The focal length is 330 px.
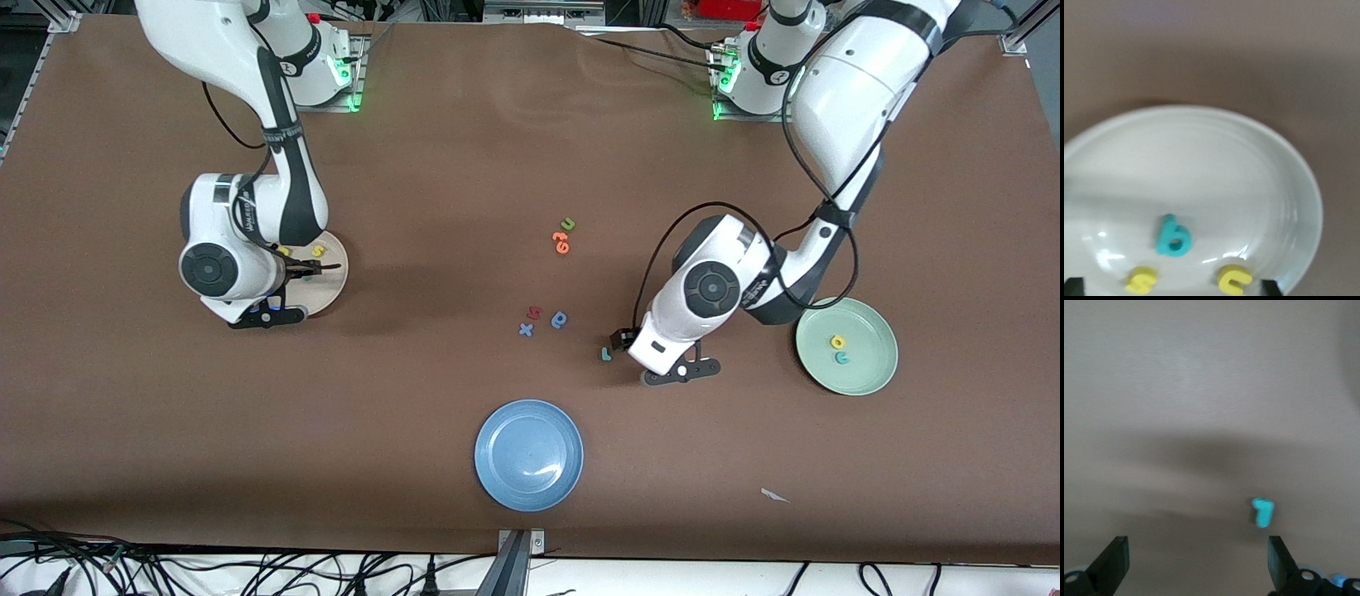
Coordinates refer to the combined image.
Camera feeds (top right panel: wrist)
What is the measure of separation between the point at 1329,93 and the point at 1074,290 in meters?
0.182

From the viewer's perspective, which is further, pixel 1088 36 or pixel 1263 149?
pixel 1263 149

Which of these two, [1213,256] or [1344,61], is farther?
[1213,256]

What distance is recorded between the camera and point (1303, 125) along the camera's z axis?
22.1 centimetres

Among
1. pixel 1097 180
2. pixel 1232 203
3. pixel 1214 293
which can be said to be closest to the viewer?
pixel 1097 180

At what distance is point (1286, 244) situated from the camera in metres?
0.247

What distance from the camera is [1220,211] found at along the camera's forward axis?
0.769 feet

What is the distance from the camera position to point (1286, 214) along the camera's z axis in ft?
0.780

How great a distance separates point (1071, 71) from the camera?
0.184 metres

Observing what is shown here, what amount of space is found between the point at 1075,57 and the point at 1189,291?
196mm

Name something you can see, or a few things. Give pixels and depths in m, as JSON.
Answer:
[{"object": "beige plate", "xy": [1203, 152], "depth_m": 0.211}]

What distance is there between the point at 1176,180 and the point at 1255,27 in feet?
0.345

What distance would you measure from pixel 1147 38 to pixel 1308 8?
9.2 cm

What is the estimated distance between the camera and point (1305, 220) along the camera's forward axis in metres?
0.233

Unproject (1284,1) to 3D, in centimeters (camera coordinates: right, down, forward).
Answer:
(3.9, -8.0, 18.8)

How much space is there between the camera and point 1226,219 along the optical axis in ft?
0.779

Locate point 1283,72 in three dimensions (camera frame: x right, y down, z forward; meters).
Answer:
(0.043, -0.045, 0.204)

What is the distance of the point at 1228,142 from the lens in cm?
20.8
